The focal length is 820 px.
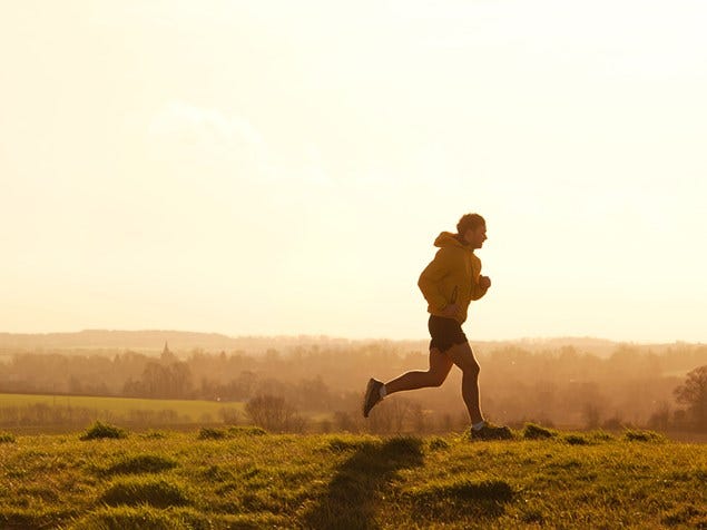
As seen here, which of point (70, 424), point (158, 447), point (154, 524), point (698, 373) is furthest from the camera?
point (70, 424)

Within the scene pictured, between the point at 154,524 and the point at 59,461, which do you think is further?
the point at 59,461

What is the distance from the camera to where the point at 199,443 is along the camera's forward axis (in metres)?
10.8

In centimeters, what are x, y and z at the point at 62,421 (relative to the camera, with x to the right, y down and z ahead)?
(-2389, 1286, 6756)

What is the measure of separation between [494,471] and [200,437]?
219 inches

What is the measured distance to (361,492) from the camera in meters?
7.73

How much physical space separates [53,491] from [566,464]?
16.7ft

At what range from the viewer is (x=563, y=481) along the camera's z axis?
25.7ft

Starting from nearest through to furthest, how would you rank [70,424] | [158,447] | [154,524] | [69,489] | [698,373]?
[154,524] → [69,489] → [158,447] → [698,373] → [70,424]

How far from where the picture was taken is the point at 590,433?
11227 mm

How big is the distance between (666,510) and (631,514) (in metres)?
0.34

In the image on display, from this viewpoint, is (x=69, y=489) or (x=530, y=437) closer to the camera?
(x=69, y=489)

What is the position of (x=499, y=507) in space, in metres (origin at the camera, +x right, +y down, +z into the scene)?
(1.28, 2.13, 7.21)

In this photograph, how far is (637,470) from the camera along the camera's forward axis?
26.5 ft

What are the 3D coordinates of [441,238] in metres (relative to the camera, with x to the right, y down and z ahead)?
(1.25, -0.37, 11.69)

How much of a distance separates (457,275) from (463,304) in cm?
44

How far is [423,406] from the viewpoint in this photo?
56.4 metres

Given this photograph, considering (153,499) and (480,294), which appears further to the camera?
(480,294)

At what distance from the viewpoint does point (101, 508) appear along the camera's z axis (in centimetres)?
703

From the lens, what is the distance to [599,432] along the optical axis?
1130 cm

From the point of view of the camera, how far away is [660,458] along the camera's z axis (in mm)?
8602

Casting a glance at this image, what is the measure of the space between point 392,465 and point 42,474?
3.70 meters

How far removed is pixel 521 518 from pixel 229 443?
4692mm
